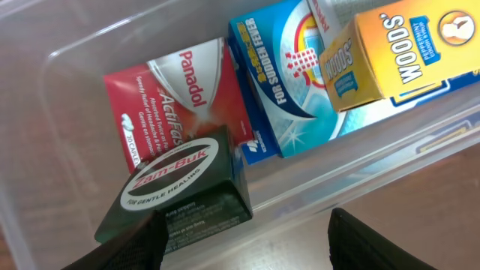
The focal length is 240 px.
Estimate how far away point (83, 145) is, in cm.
19.5
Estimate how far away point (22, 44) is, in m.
0.203
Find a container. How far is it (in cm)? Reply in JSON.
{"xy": [73, 40], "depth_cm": 20.3}
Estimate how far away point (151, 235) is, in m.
0.083
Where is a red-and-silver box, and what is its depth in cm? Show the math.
Location: (175, 94)
Edges: (116, 122), (238, 88)
Size in the image = sqrt((238 - 116)^2 + (122 - 88)^2) = 127 px
Real size ≈ 8.2 cm
Depth = focal length * real size / size in the image = 240 * 8.2 / 127 = 15.5 cm
